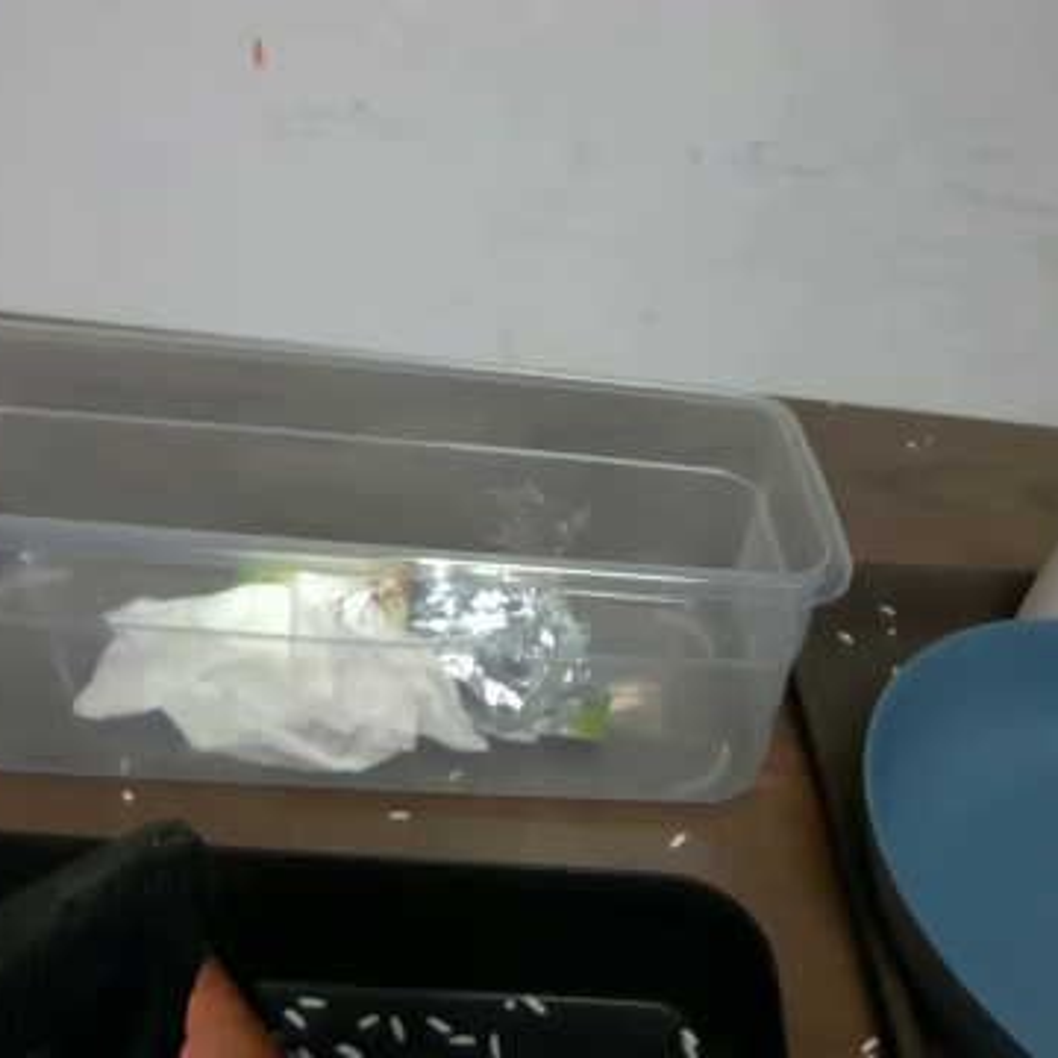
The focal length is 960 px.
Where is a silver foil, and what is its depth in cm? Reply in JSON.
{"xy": [495, 618], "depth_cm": 26.3}
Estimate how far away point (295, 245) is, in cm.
55.3
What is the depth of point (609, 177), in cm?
54.1
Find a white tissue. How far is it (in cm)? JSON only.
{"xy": [280, 665], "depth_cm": 26.8}
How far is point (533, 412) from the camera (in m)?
0.357
